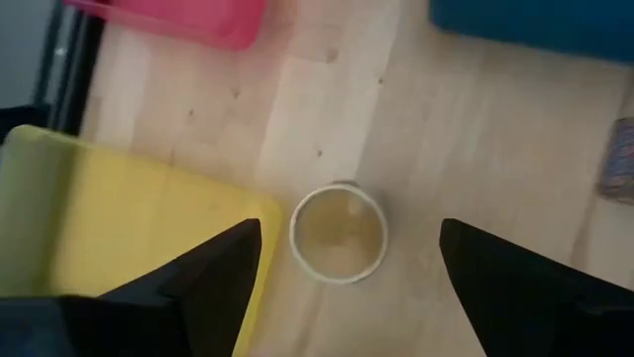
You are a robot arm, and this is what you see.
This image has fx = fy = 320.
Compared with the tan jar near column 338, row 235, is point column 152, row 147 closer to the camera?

No

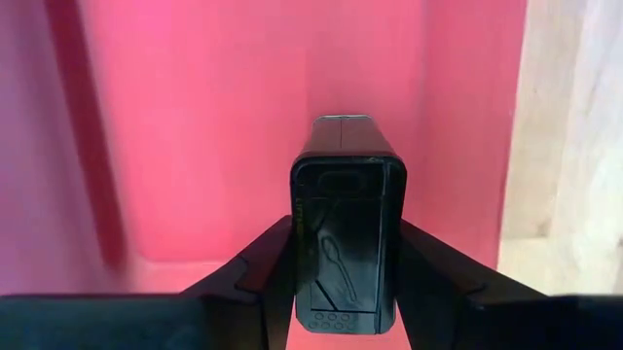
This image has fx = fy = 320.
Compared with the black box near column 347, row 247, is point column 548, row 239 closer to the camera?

No

